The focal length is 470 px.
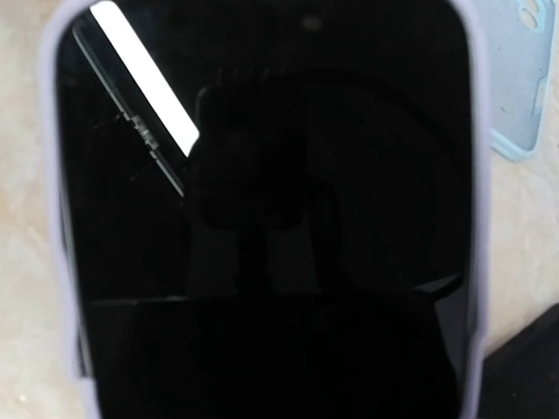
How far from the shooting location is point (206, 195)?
3.22 inches

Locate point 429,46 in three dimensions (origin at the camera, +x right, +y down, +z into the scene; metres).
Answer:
(0.025, -0.027, 0.075)

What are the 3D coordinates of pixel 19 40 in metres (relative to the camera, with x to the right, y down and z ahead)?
(-0.105, -0.069, 0.170)

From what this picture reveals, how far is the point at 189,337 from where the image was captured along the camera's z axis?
83mm

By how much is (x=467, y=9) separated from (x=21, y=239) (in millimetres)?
270

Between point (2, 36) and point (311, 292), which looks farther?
point (2, 36)

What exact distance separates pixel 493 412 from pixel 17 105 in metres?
0.25

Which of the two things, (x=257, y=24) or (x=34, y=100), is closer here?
(x=257, y=24)

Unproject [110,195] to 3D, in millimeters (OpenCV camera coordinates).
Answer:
(-29, -2, 80)

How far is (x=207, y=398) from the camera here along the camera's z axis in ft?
0.28

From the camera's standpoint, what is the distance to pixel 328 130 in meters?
0.08

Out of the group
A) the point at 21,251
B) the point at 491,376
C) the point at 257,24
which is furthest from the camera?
the point at 491,376

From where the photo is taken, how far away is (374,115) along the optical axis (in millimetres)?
80

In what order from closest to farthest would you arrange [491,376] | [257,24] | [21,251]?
[257,24] < [21,251] < [491,376]

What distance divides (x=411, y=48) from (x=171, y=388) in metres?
0.07

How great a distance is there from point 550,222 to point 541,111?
6.8cm

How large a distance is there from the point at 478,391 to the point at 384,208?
6.67 inches

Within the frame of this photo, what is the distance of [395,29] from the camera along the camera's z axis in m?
0.07

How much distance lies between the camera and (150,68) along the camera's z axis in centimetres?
7.6

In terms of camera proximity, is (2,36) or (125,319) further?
(2,36)

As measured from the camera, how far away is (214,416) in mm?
84

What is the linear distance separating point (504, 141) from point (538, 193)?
0.133 feet

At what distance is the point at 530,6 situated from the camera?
0.29m
